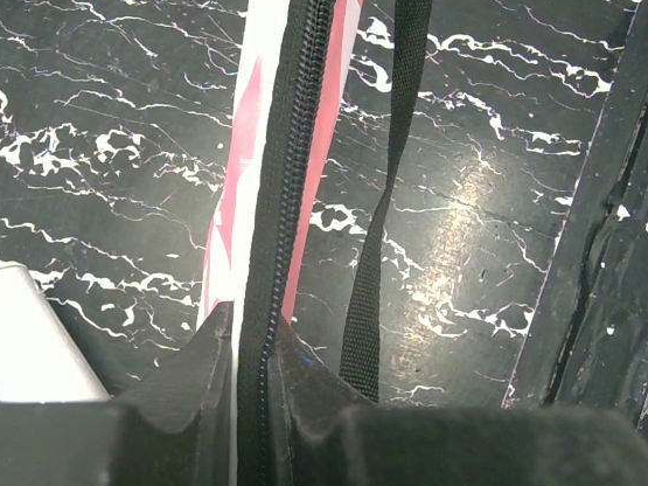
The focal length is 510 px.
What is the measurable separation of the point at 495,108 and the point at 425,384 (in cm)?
23.8

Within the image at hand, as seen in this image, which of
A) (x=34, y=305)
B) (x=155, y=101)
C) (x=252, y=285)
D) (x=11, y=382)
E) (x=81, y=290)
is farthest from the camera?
(x=155, y=101)

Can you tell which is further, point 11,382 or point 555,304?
point 555,304

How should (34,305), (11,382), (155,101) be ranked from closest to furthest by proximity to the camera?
(11,382) < (34,305) < (155,101)

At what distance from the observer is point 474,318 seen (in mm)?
424

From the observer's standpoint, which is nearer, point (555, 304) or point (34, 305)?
point (34, 305)

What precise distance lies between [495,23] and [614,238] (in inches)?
8.14

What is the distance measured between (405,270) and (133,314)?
22.7cm

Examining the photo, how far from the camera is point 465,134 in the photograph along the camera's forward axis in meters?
0.446

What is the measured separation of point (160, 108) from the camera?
0.431m

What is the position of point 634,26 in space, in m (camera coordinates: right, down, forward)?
(0.262, -0.184, 0.471)

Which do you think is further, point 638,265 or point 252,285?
point 638,265

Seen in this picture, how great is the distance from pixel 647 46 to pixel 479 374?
31.4 centimetres

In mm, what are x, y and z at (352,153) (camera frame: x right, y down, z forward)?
(22, -75, 437)

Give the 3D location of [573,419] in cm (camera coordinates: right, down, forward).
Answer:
(1.7, 1.2, 3.6)

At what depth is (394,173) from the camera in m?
0.431

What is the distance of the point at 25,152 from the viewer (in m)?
0.416

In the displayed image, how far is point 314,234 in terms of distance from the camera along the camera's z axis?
0.424m

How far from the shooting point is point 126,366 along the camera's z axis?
39.7 centimetres

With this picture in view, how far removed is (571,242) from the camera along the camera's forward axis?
17.36 inches

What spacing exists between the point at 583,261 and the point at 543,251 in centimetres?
3.3

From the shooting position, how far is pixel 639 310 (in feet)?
1.432
